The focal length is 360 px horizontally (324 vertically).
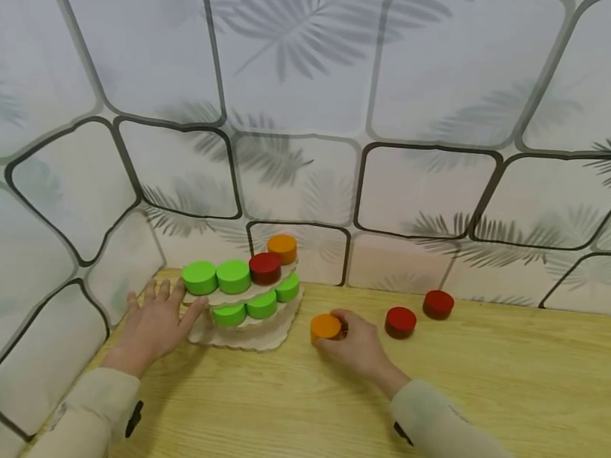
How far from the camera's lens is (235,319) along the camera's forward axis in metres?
0.619

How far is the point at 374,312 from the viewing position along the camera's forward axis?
69.6 centimetres

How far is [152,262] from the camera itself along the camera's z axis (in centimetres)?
74.8

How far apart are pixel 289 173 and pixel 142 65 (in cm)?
25.3

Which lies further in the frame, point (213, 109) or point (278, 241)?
point (278, 241)

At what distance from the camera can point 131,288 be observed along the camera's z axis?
2.266ft

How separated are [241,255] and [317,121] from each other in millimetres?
350

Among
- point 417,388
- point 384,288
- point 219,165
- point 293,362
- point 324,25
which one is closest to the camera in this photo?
point 324,25

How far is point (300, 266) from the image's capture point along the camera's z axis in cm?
73.8

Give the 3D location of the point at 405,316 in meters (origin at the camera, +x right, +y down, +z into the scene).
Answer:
(0.180, 0.175, 0.653)

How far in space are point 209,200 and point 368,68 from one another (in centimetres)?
34.7

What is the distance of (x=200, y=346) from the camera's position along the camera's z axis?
0.635 metres

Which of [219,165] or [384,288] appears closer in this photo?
[219,165]

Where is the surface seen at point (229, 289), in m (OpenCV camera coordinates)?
(-0.123, 0.109, 0.597)

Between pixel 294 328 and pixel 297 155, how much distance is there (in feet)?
1.126

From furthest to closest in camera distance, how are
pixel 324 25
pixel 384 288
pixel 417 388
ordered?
pixel 384 288 → pixel 417 388 → pixel 324 25

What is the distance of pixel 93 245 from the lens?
1.833 ft

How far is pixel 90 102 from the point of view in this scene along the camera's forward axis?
1.674 feet

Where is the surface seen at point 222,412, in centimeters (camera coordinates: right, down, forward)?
(-12.3, 30.3, 55.6)

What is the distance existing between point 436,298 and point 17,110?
0.715m

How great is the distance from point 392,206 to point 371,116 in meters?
0.170

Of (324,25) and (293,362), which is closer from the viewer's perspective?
(324,25)

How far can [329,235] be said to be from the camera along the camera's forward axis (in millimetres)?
666
